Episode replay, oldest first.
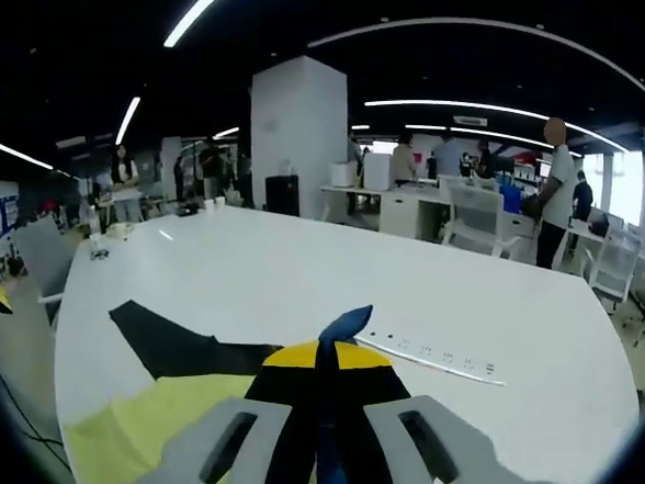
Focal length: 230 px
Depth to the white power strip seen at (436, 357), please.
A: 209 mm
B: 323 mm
B

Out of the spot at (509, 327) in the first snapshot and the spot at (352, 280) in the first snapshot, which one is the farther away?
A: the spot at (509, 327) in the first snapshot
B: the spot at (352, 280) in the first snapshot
B

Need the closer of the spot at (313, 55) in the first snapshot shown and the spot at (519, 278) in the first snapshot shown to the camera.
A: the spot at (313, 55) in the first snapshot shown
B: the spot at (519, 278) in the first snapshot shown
B

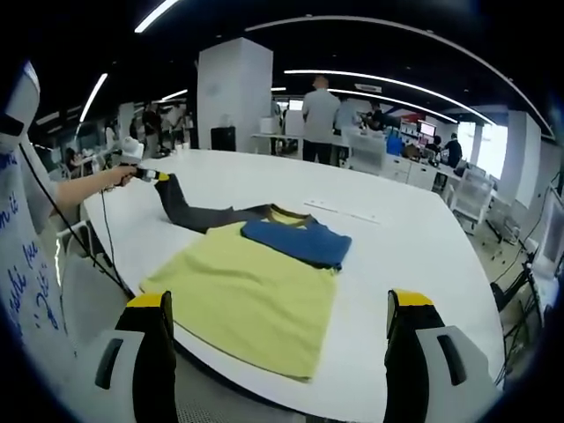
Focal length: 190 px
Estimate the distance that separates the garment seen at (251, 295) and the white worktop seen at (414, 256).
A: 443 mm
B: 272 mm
A

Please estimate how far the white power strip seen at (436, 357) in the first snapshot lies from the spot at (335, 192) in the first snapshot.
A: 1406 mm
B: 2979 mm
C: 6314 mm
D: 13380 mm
B

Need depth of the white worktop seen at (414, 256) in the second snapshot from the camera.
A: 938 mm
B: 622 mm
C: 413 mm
C

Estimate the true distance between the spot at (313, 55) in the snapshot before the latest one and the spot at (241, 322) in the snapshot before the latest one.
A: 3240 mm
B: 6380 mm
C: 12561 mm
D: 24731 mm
A

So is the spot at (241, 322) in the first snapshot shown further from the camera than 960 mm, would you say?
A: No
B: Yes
A

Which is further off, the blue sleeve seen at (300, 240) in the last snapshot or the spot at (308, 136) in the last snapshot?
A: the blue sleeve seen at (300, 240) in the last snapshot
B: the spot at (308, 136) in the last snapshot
B

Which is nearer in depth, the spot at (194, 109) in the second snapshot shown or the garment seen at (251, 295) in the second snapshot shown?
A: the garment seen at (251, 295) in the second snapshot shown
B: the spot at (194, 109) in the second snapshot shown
A

